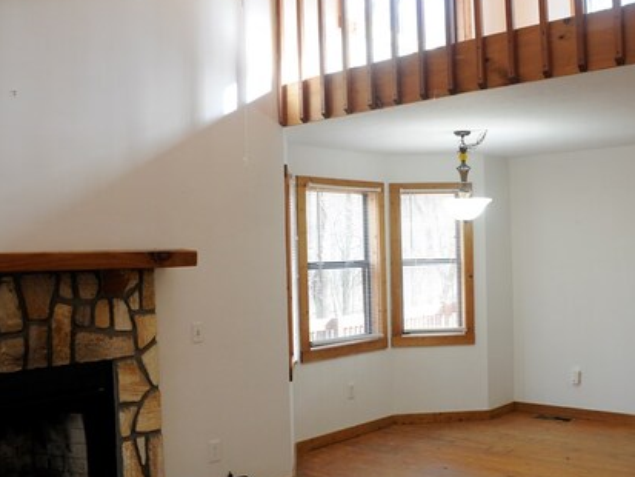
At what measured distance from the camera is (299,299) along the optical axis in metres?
5.44

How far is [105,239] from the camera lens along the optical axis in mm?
3771

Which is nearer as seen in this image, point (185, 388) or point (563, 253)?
point (185, 388)

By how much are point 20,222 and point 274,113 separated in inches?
68.7

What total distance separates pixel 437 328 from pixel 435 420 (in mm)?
796

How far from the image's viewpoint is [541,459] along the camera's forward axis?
16.4 feet

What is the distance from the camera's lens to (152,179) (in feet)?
13.0

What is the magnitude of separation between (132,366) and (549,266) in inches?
157

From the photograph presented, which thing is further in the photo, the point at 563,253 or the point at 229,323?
the point at 563,253

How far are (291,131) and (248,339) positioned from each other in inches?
56.2

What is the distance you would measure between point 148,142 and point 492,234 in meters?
3.45

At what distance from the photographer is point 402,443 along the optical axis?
18.2ft

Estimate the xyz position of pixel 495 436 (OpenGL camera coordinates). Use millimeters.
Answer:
(1421, -1575, -5649)

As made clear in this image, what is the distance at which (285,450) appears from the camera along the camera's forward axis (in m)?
4.57

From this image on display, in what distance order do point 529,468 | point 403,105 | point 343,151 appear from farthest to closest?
1. point 343,151
2. point 529,468
3. point 403,105

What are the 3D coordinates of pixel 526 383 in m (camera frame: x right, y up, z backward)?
(1.92, -1.34, -6.51)

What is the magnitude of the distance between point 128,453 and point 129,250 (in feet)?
3.42

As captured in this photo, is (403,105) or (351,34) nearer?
(403,105)

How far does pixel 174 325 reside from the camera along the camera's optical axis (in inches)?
159

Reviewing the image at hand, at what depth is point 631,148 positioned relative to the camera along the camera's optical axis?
19.3 feet

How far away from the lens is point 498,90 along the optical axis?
12.2 ft

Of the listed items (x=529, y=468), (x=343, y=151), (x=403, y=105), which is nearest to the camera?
(x=403, y=105)

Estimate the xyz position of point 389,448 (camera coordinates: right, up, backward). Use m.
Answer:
(0.55, -1.59, -5.43)
